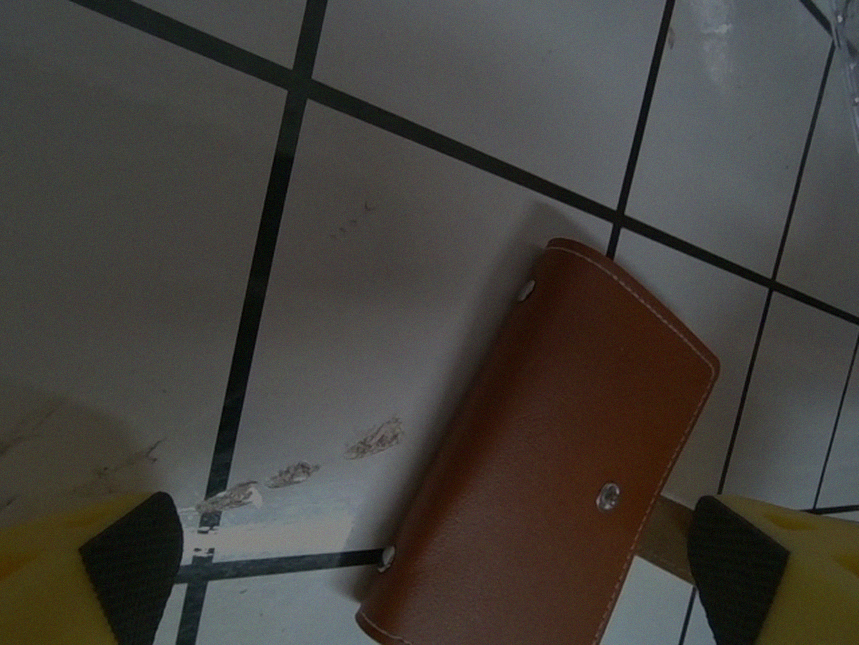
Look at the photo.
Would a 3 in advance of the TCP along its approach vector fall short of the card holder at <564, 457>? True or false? False.
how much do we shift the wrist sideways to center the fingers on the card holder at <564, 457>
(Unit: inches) Right 1.3 in.
